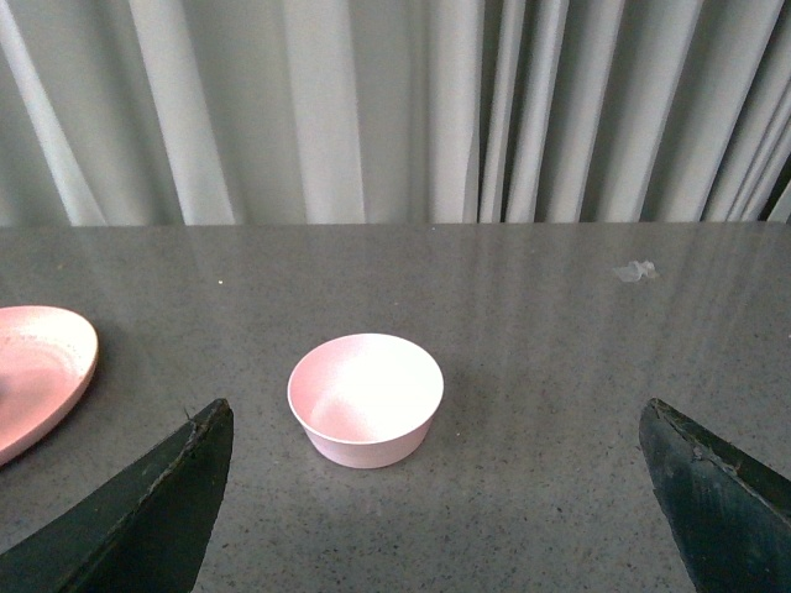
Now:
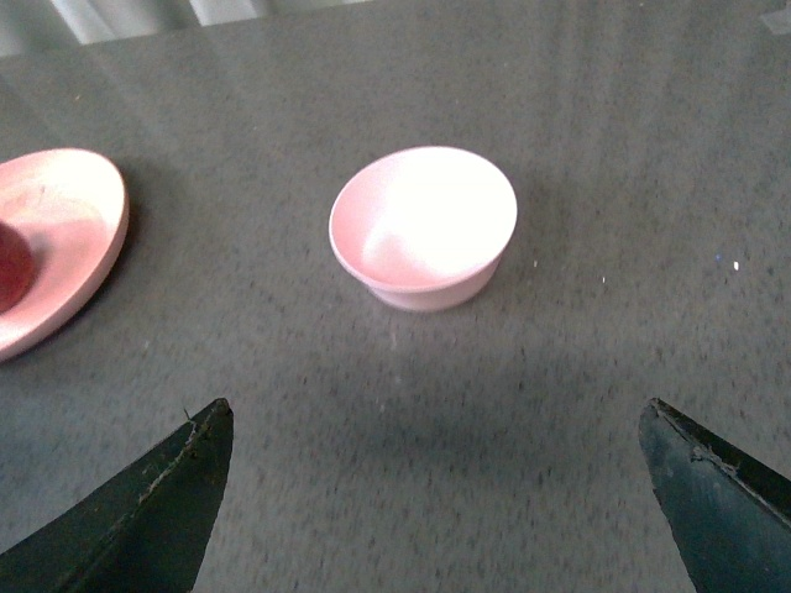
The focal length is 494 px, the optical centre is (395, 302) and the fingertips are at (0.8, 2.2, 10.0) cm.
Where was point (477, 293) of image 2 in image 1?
[409, 456]
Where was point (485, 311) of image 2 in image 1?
[415, 472]
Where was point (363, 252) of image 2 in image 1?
[315, 412]
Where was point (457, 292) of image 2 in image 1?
[393, 452]
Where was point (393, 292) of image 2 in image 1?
[339, 445]
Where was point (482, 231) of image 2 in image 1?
[416, 399]
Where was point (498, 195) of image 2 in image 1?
[428, 375]
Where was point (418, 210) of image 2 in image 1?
[363, 379]
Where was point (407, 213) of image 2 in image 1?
[354, 381]
